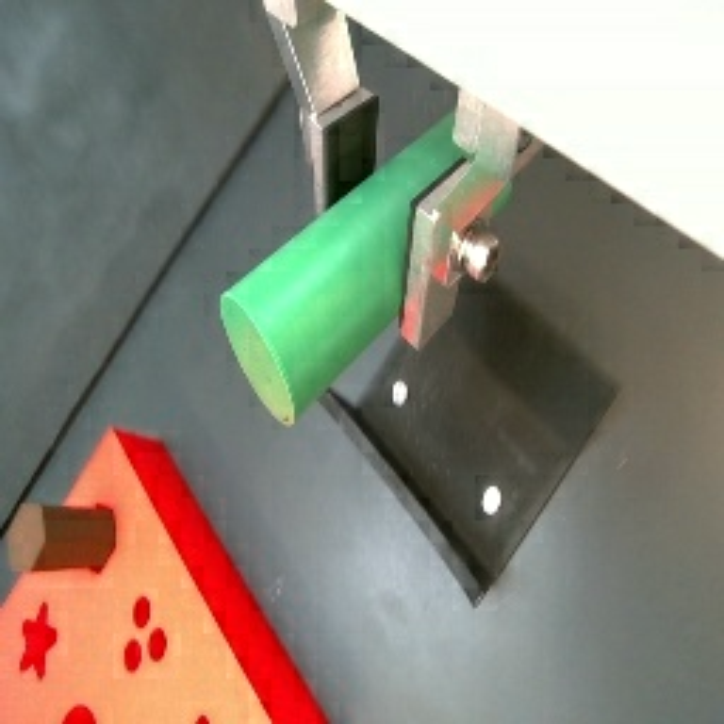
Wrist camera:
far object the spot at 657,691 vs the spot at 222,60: The spot at 222,60.
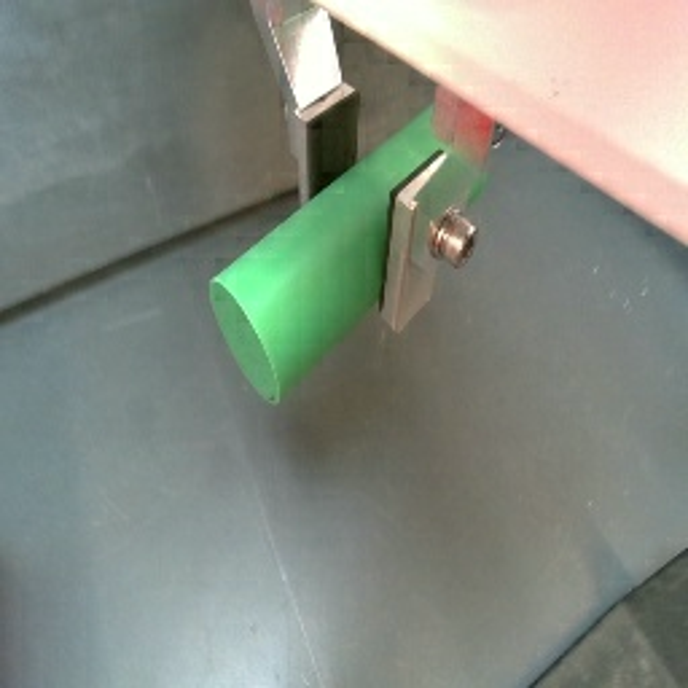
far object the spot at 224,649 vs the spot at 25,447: The spot at 25,447.
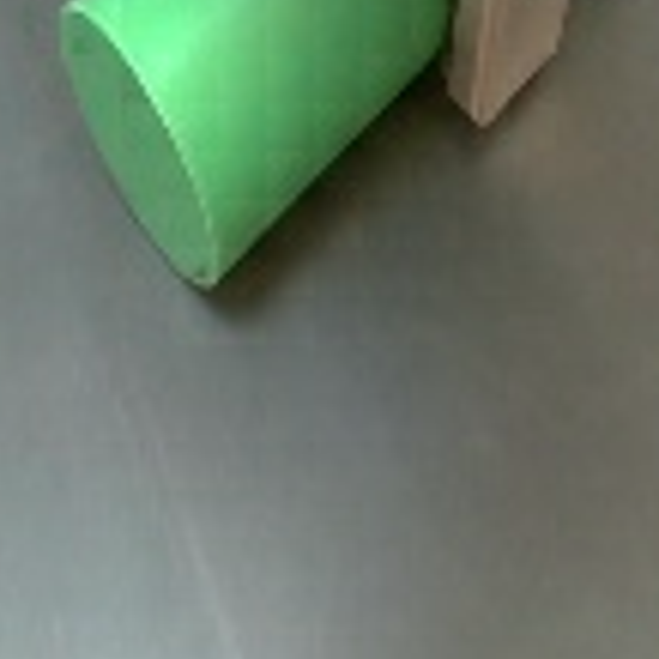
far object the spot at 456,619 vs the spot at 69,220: The spot at 69,220.
